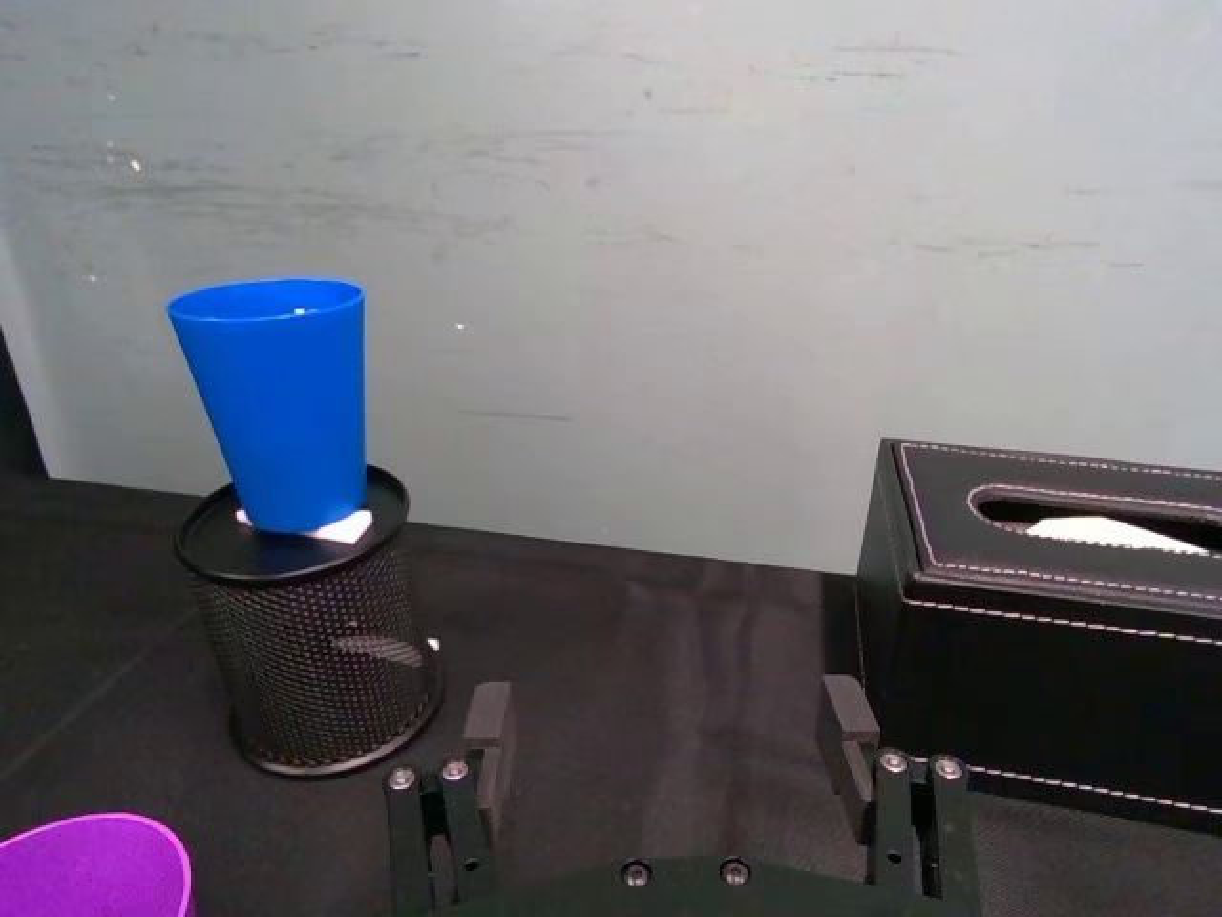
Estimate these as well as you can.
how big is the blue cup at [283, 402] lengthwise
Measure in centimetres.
9.3 centimetres

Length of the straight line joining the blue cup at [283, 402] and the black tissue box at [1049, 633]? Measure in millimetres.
269 millimetres

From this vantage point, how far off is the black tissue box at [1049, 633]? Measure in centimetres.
25.6 centimetres

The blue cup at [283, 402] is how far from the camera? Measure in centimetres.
24.4 centimetres

